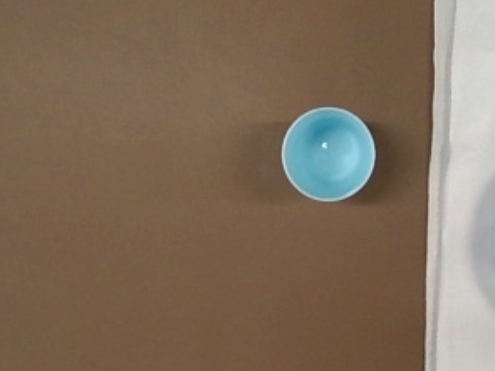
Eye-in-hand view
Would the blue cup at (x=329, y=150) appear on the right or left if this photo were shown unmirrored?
Right.

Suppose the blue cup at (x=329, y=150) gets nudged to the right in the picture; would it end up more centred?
No.

